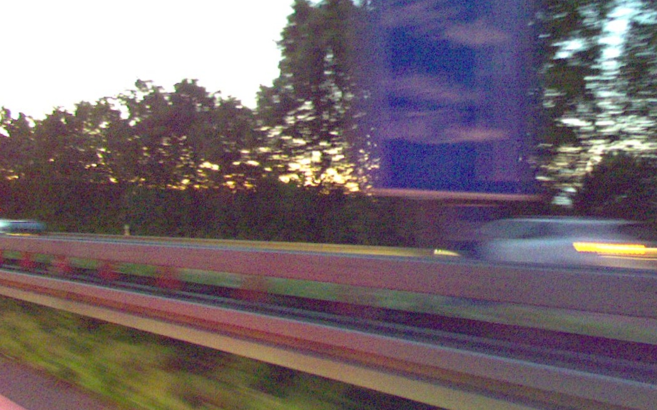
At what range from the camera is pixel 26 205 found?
183 ft

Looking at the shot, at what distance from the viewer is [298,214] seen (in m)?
28.0

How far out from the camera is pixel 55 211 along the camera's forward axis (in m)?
49.8

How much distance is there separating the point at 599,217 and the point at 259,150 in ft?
60.6

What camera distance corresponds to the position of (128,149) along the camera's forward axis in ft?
124

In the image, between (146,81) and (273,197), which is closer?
(273,197)

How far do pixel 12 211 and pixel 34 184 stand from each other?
1034cm

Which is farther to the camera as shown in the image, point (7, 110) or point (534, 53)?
point (7, 110)

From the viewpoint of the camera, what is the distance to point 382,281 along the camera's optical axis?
665 inches

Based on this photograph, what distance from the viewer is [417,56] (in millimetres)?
4764

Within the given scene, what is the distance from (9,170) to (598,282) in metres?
51.7

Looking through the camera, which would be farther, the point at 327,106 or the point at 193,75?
the point at 193,75

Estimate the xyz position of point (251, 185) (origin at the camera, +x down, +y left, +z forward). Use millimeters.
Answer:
(-926, 3760, 32199)

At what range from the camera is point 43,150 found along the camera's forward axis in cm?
4746

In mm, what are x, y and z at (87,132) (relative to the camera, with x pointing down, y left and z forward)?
(-4978, 16741, 47103)

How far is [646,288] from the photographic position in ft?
34.5

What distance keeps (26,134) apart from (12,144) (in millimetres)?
3454

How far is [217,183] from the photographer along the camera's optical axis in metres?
30.8

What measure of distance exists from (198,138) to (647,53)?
23.1 metres

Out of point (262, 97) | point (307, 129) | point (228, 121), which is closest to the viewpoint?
point (307, 129)

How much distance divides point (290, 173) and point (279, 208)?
2766 mm

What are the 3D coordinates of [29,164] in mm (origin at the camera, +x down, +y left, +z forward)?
(-2984, 22005, 50571)

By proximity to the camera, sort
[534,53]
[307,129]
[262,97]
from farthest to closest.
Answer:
[262,97] → [307,129] → [534,53]
